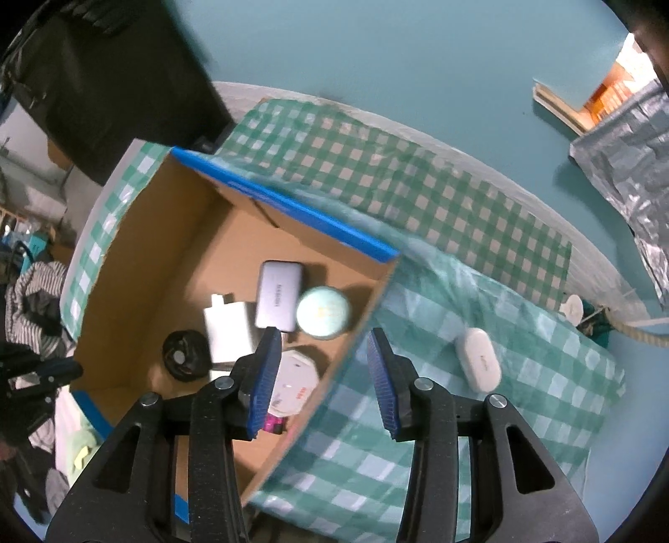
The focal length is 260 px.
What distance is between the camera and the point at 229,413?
0.068m

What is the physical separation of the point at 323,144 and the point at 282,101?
236 millimetres

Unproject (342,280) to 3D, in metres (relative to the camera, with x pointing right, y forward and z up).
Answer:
(0.019, 0.268, -0.011)

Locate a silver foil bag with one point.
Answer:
(627, 176)

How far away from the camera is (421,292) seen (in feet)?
0.847

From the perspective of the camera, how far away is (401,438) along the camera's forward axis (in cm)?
6.6

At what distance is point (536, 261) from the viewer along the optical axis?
1.821 ft

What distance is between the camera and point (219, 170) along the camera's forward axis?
0.180 meters

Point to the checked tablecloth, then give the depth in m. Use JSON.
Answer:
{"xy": [523, 397], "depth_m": 0.216}

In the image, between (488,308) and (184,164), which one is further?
(488,308)

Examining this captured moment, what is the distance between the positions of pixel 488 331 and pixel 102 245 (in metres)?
0.581

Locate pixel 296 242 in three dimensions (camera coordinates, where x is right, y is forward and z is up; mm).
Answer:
(-30, 281, 31)

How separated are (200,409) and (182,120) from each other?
105.1 centimetres

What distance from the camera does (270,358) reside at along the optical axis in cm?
9.8

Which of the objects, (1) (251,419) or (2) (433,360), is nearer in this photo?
(1) (251,419)

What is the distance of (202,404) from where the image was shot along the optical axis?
0.064 meters

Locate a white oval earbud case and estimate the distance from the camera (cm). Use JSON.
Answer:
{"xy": [479, 364], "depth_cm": 21.1}

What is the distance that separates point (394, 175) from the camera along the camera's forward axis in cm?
62.5

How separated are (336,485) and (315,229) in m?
0.283
